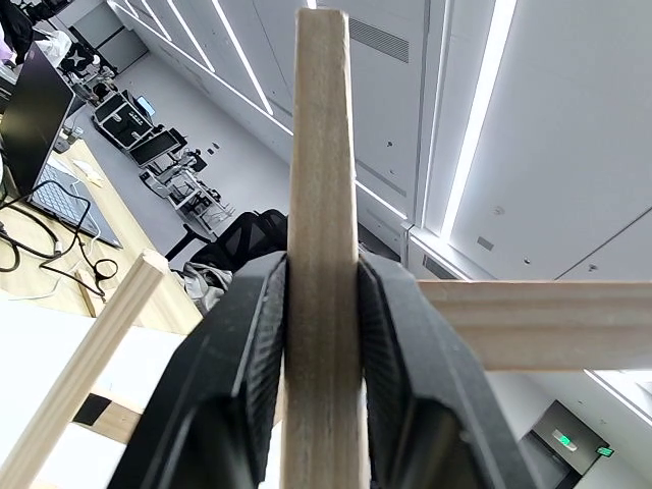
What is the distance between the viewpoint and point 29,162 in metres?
0.609

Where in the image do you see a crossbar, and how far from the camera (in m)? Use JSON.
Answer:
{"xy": [531, 320], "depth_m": 0.114}

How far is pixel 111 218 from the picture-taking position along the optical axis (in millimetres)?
971

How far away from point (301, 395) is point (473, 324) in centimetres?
7.0

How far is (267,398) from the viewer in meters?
0.068

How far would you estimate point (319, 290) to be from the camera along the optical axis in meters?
0.090

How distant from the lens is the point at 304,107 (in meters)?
0.113

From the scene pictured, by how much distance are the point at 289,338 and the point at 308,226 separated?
1.35 inches

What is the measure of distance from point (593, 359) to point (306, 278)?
0.110m

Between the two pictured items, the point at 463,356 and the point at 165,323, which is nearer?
the point at 463,356

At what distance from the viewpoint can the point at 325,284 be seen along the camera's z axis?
0.296ft

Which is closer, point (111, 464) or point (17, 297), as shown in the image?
point (111, 464)

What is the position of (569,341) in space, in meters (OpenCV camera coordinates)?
(0.090, 0.033, 0.113)

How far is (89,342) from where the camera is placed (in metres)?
0.193

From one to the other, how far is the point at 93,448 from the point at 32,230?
45.7 centimetres

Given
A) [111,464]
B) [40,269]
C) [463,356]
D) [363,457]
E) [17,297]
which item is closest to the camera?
[463,356]

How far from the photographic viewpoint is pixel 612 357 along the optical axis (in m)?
0.112

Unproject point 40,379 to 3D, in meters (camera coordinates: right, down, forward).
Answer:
(-0.324, 0.146, 0.351)
